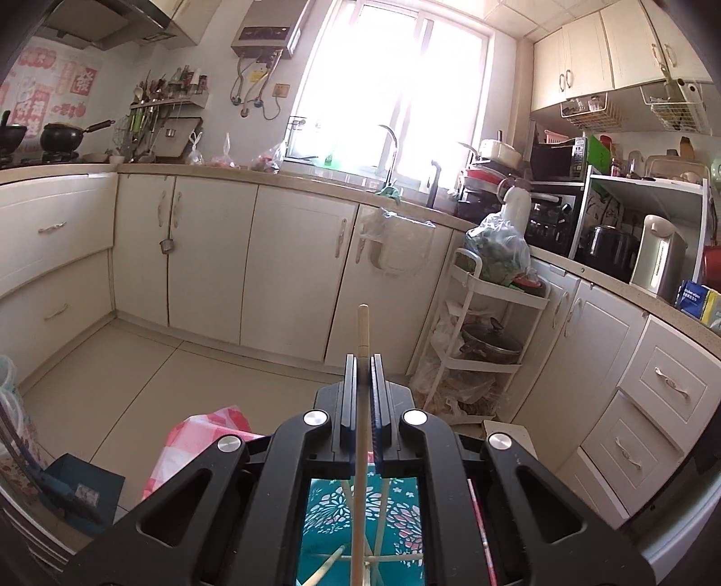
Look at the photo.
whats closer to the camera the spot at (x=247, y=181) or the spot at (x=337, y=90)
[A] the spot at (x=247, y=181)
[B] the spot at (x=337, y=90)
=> A
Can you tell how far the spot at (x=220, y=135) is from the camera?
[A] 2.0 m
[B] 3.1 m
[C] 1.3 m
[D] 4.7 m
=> C
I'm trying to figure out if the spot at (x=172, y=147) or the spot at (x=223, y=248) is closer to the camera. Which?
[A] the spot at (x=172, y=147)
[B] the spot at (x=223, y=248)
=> B
